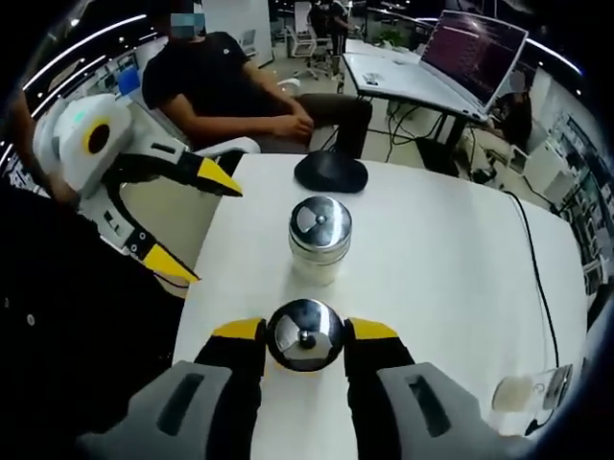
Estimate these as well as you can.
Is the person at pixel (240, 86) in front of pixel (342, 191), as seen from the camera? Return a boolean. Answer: false
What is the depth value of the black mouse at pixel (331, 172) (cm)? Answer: The black mouse at pixel (331, 172) lies at roughly 25.8 cm from the camera.
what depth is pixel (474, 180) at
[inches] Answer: The camera sees pixel (474, 180) at a depth of 52.5 in.
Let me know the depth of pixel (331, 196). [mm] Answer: Pixel (331, 196) sits 265 mm from the camera.
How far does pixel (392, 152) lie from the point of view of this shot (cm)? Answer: In camera coordinates, pixel (392, 152) has a depth of 151.1 cm.
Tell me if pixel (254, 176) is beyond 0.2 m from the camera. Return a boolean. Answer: true
